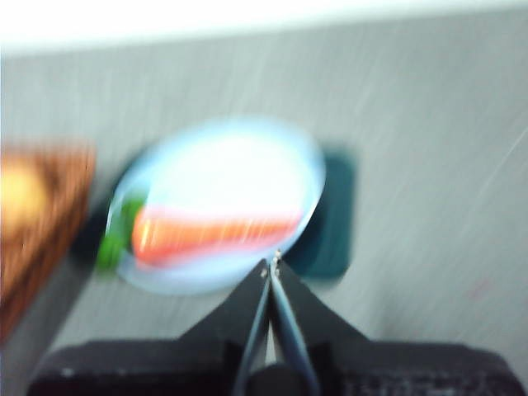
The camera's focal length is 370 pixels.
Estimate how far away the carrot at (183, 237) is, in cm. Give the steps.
Actual size ≈ 11.9 cm
Edges: (132, 235), (277, 241)
Size in the image = √((277 − 132)² + (241 − 235)²) = 145 px
Depth = focal length × actual size ÷ size in the image = 370 × 11.9 ÷ 145 = 30.4 cm
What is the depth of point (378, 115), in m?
0.454
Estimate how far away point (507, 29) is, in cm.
54.9
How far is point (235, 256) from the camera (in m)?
0.319
